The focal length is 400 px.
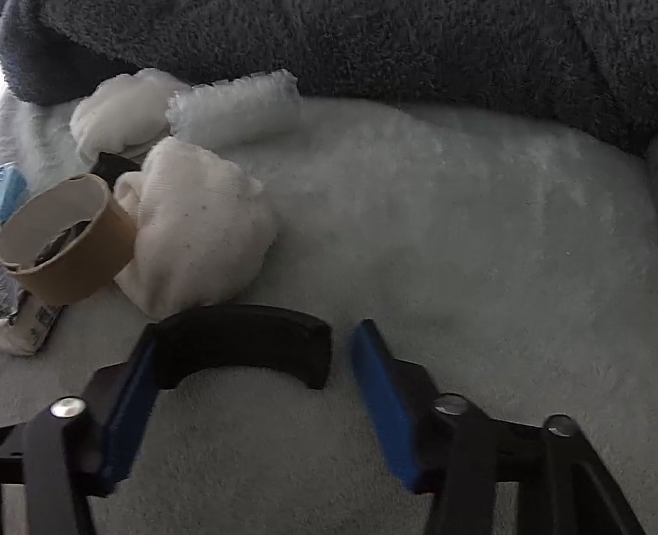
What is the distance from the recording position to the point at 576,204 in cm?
14.8

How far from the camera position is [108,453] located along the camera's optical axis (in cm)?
6.2

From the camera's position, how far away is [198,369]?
120 mm

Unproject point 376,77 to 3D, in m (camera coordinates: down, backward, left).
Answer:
(-0.099, -0.194, -0.028)

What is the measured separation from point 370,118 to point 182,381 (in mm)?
156

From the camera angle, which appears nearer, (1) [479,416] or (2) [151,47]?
(1) [479,416]

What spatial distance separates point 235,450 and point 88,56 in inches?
12.11

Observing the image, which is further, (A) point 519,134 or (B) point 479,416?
(A) point 519,134

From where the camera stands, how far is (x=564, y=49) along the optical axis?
0.152 meters

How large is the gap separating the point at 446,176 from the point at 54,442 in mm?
165

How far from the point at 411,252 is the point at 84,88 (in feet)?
0.987

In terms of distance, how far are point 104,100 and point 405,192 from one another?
0.164 metres

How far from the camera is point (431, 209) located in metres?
0.154

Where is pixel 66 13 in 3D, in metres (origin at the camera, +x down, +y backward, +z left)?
(-0.171, -0.186, 0.172)

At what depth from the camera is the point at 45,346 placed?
0.412 feet

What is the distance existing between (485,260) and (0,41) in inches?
14.59

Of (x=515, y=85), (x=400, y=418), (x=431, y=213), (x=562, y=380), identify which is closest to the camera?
(x=400, y=418)

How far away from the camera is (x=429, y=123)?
0.629 feet

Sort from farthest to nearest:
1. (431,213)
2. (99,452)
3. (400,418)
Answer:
(431,213) > (400,418) > (99,452)

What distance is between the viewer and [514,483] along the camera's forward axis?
93mm

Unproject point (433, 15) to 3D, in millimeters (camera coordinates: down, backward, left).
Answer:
(-119, -163, -56)

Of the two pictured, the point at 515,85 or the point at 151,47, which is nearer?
the point at 515,85

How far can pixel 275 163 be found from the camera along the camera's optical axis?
0.181m
